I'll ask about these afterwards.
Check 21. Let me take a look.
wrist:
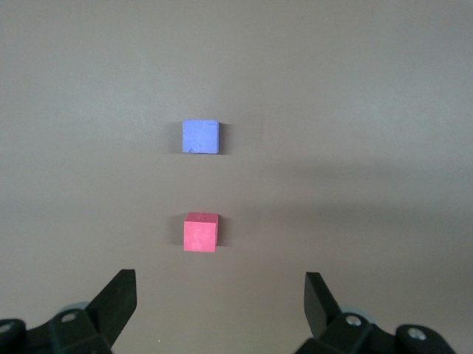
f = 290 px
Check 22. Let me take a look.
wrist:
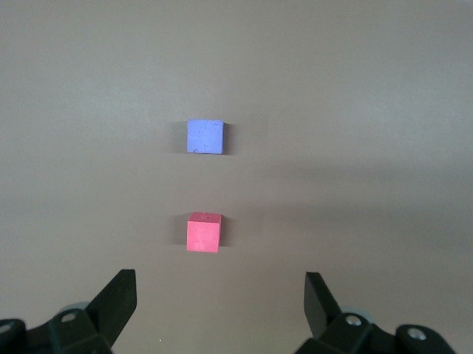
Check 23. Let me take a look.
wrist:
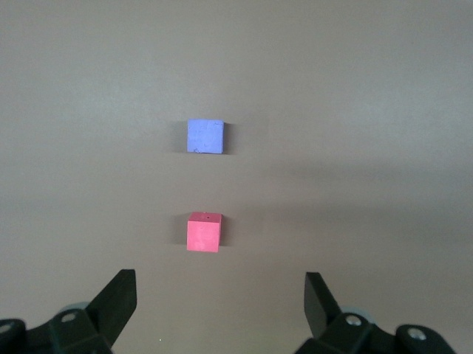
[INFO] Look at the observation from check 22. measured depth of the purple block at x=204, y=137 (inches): 20
